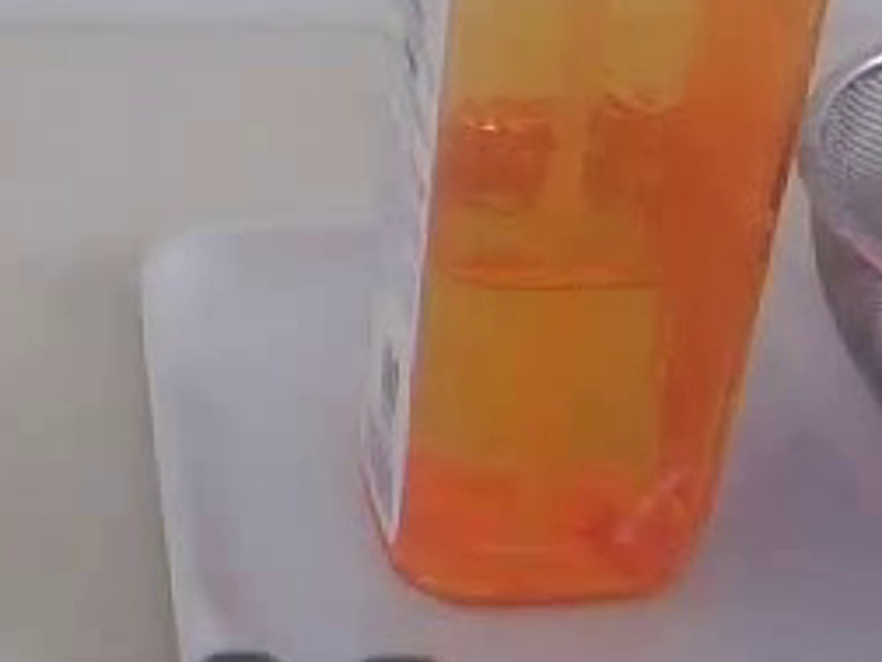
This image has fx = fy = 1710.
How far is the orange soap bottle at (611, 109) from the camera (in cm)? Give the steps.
Physical size: about 7.6 cm
Edges: (405, 93), (799, 125)
Size in the image = sqrt((799 - 405)^2 + (125 - 93)^2) = 395 px
Distance from the camera = focal length * physical size / size in the image = 1710 * 7.6 / 395 = 32.9 cm
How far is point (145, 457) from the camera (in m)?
0.445
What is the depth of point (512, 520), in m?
0.383
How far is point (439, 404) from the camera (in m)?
0.365
